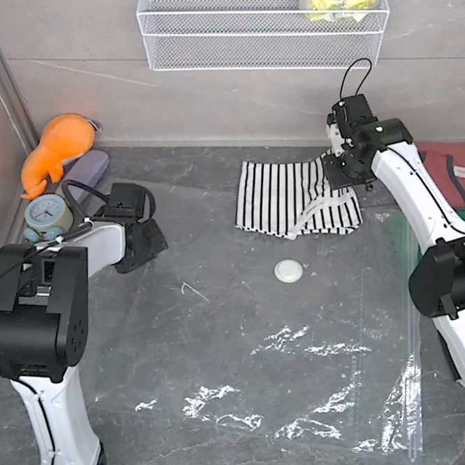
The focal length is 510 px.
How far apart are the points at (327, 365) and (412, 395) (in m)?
0.152
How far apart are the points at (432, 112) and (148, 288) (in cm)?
75.7
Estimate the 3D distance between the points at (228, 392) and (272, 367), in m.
0.091
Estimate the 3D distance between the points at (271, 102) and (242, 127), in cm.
10.1
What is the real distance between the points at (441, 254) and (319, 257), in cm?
37.5
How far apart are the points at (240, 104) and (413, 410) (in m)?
0.719
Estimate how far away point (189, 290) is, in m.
0.985
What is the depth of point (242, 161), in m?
1.190
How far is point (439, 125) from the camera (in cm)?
123.8
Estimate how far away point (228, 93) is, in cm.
115.9
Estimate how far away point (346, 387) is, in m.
0.831
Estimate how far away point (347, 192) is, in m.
1.030
